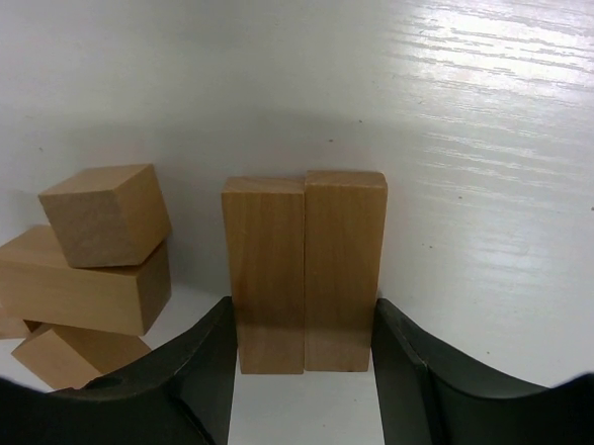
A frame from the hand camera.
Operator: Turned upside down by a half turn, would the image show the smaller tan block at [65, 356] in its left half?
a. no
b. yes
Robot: a. no
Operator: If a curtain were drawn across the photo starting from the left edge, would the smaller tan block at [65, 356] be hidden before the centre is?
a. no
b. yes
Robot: b. yes
